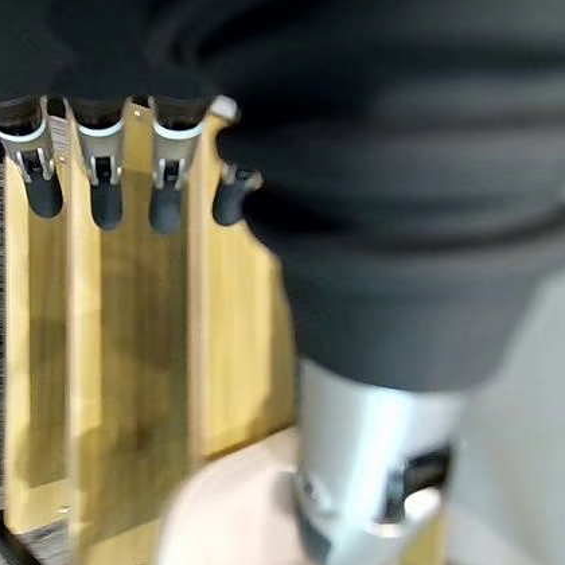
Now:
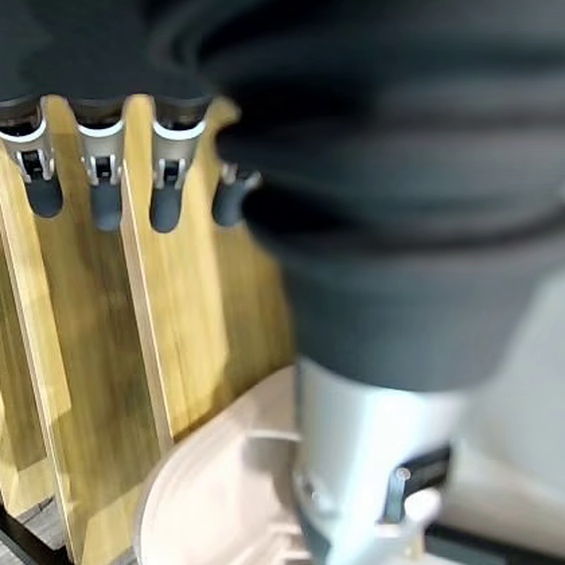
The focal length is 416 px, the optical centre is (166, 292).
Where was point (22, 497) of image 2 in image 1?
[27, 515]
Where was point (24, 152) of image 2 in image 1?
on the gripper
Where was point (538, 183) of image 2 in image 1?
on the gripper
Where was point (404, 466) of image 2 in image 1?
moved
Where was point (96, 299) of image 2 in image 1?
[138, 322]
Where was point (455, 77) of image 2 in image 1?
on the gripper
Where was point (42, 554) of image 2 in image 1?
out of view
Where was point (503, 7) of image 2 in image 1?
on the gripper
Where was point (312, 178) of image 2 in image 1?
on the gripper
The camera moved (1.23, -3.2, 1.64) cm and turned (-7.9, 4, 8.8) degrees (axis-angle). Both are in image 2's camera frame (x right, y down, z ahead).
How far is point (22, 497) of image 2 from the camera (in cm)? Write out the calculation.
Match in image 1: (27, 515)
Lens distortion: small
With the camera's turn undone = (27, 515) rotated by (7.9, -4, -8.8) degrees = (35, 470)
Shift in y = 470 − 497 = -27 px
Pixels from centre = 470 − 292 = 178 px
Depth = (focal length × move down − pixels from centre × move ahead) ÷ shift = (416 × (-3.2) − 178 × 1.64) ÷ (-27) = (-1331.2 − 291.92) ÷ (-27) = -1623.12 ÷ (-27) = 60.1 cm
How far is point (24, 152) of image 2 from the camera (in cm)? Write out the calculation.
Match in image 1: it moves with the camera, so can't triangulate
Depth ≈ 13.5 cm
